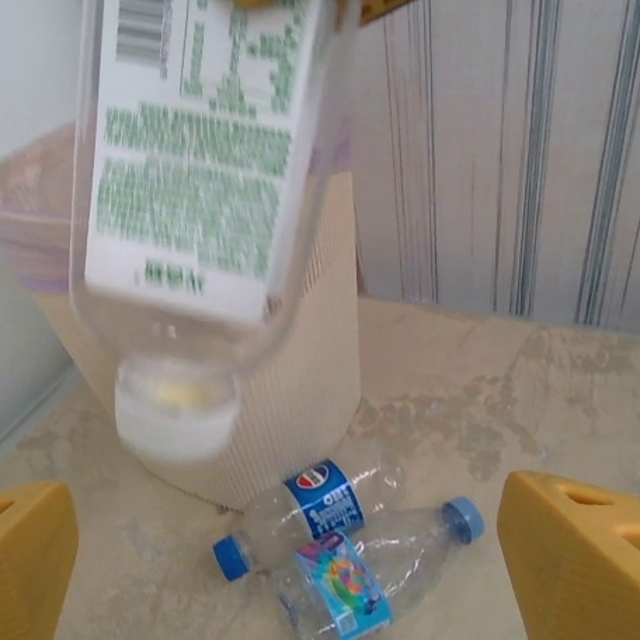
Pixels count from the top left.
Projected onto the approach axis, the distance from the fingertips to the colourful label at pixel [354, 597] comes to 16.4 cm.
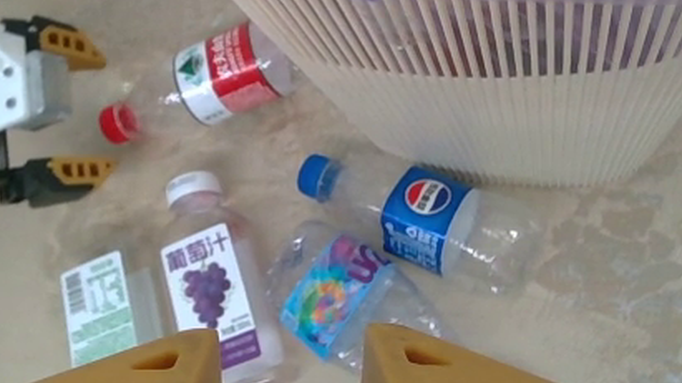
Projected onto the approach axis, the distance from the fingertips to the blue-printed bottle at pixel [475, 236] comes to 23.6 cm.
